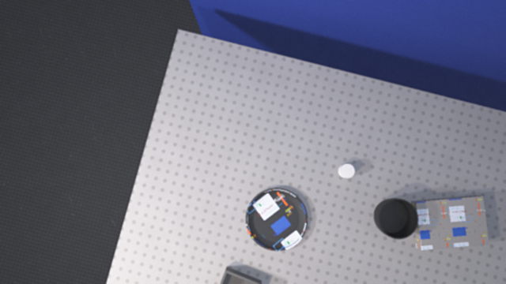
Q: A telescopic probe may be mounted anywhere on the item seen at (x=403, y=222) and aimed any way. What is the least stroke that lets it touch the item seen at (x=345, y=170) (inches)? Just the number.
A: 4
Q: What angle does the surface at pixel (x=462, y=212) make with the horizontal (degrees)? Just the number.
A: 0
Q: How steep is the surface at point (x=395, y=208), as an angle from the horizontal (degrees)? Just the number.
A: 0
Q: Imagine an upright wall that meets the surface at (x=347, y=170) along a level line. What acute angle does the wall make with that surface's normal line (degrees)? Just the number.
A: 0
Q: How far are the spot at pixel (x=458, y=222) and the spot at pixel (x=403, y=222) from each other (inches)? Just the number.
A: 5
